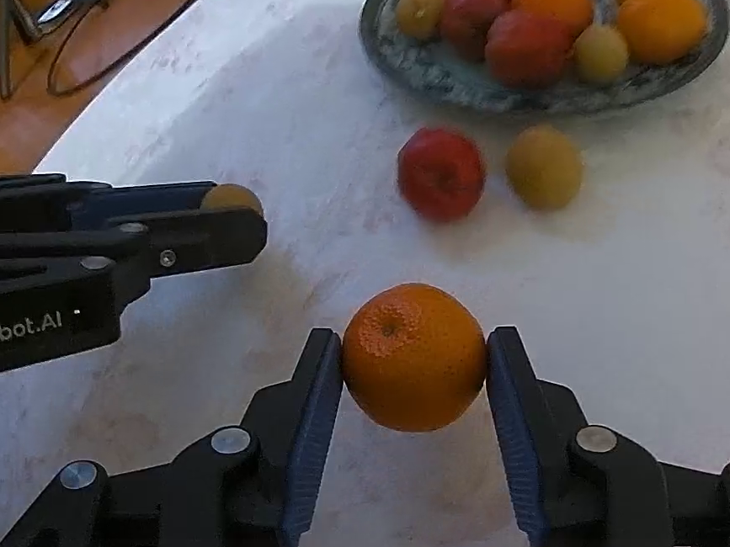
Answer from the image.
The kiwi: which way does the blue patterned plate near 716,40 have to move to get there, right or left? left
Relative to the photo, should the kiwi be pushed down or up so it arrives at the blue patterned plate near 716,40? up
Going from the loose red apple near 442,172 to the kiwi near 545,167, what are the camera-frame left/right, up/down and forward/back distances? [centimetres] right 3.3 centimeters, up 0.2 centimeters and back 0.1 centimeters
If the fingers spread to 4 centimeters, is the loose red apple too wide for them? Return a boolean. false
Hey, quick question: would the kiwi be narrow enough for the gripper if the fingers open to 5 centimeters? Return a boolean. true
